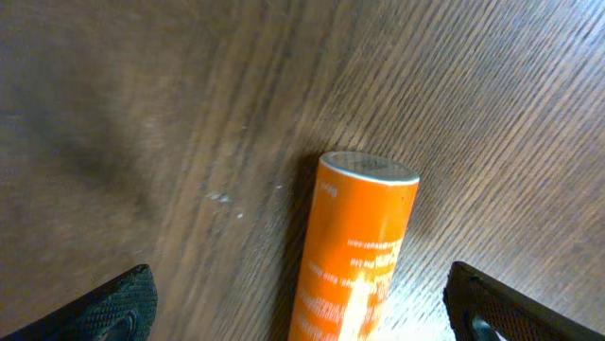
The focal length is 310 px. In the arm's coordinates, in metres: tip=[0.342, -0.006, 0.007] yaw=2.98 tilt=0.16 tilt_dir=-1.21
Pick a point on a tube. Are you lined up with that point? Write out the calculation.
Tube: pixel (358, 250)
Where the gripper would land: (300, 279)
Offset right in the picture ≈ 0.016 m
Offset up in the picture ≈ 0.018 m
Picture right, in the arm's axes = (cos(yaw), sin(yaw)) = (cos(2.98), sin(2.98)) = (-0.987, 0.161)
Picture up, in the arm's axes = (-sin(yaw), cos(yaw)) = (-0.161, -0.987)
Move = offset right × picture right + offset up × picture up = 0.016 × (-0.987, 0.161) + 0.018 × (-0.161, -0.987) = (-0.019, -0.015) m
Goal = tip + move = (0.342, -0.006) + (-0.019, -0.015) = (0.323, -0.021) m
Distance to move = √((-0.019)² + (-0.015)²) = 0.024 m
Lined up (within 0.02 m)? 0.024 ≥ 0.02, so no
